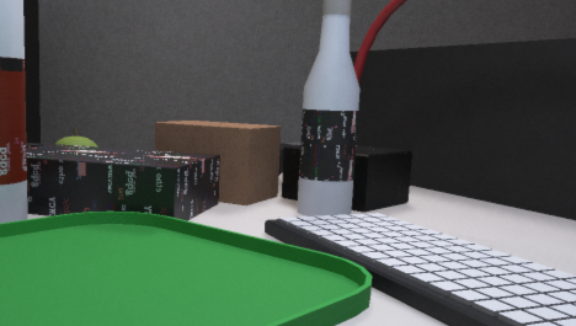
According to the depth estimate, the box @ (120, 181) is 60.5 cm from the camera.
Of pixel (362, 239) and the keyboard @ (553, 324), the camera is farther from pixel (362, 239).
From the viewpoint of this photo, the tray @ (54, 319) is 34.0 cm away.
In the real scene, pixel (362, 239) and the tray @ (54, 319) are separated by 26.8 cm, point to point.
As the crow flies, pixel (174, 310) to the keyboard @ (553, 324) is 20.7 cm.
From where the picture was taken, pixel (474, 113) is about 88.0 cm away.
